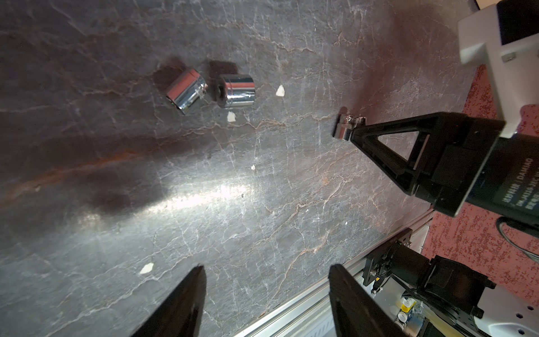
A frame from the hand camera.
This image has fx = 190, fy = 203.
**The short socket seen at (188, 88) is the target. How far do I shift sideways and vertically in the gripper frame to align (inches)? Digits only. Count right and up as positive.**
-1.7, 3.0

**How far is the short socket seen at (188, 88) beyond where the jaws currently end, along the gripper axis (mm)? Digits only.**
50

